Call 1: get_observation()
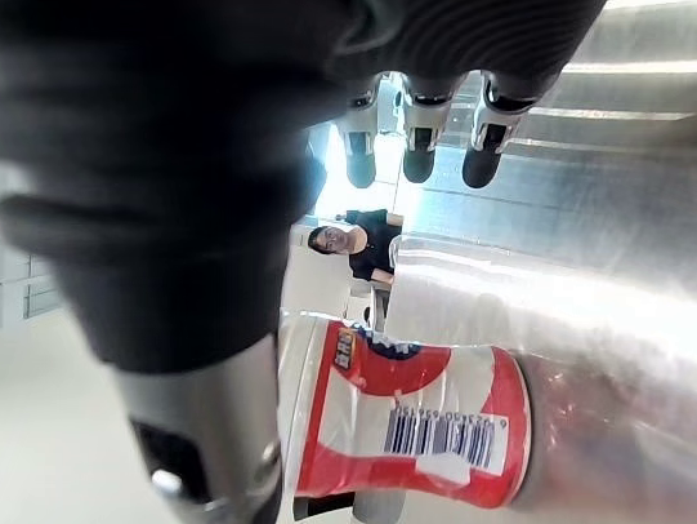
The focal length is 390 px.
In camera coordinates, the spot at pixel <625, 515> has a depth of 12.3 cm.
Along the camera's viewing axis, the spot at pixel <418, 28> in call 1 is 7.1 cm out.
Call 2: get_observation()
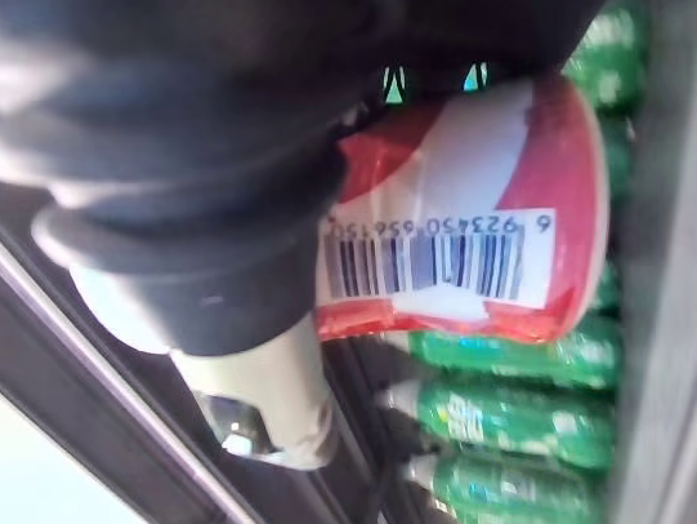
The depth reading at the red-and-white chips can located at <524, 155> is 8.0 cm.
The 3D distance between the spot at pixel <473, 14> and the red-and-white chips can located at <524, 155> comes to 3.0 cm.
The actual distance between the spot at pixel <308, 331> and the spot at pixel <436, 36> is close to 6.5 cm.
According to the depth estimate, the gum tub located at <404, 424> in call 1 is 15.9 cm from the camera.
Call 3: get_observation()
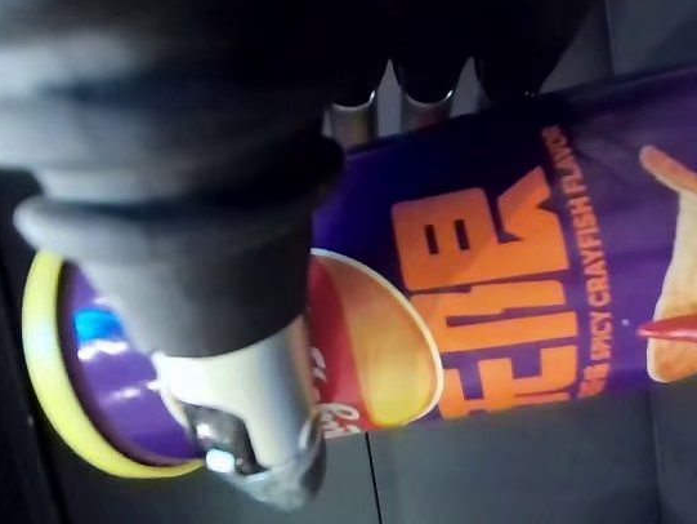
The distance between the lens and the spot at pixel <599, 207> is 7.6 cm.
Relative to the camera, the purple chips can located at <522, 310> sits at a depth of 7.8 cm.
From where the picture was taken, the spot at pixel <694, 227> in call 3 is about 7.7 cm away.
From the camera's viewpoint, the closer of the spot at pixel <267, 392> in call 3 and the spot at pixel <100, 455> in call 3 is the spot at pixel <267, 392> in call 3.
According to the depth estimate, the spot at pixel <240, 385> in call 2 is 8.2 cm from the camera.
